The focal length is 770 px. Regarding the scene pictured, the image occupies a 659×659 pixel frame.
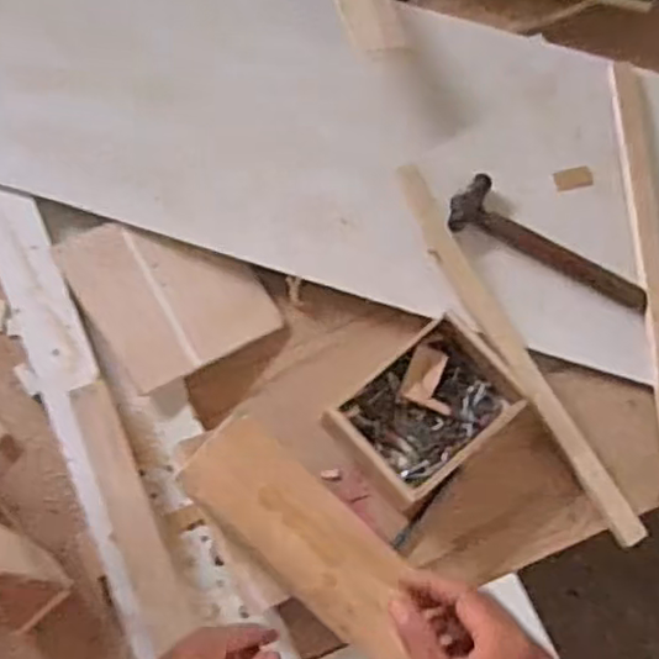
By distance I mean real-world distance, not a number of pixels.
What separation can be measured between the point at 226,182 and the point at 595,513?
43.9 cm

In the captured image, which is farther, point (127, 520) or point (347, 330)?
point (347, 330)

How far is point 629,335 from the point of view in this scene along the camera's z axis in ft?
2.42

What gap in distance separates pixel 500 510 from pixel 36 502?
0.40m

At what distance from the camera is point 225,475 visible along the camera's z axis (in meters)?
0.61

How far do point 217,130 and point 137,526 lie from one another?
38.6 centimetres

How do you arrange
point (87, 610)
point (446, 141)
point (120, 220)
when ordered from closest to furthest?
point (87, 610) → point (120, 220) → point (446, 141)

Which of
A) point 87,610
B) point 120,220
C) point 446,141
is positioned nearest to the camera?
point 87,610

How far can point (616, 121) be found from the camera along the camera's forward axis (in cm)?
79.9

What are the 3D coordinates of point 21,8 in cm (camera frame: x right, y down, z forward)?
(-32.0, -33.0, 77.9)

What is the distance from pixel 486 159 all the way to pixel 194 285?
31.0 centimetres

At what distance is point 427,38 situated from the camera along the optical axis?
781 mm

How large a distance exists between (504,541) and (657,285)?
0.27 metres

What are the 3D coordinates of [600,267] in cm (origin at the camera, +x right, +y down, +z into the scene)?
(24.0, -5.4, 75.1)

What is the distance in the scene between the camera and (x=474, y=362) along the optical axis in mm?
690

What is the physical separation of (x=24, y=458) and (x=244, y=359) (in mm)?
212

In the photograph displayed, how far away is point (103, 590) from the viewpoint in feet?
1.95

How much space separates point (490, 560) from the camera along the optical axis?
0.67m

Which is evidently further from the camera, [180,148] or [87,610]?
[180,148]

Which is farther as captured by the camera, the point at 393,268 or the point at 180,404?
the point at 393,268

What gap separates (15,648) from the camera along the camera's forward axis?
22.83 inches

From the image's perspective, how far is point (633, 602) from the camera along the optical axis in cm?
146.4

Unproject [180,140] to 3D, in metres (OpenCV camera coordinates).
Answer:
(-0.148, -0.183, 0.751)
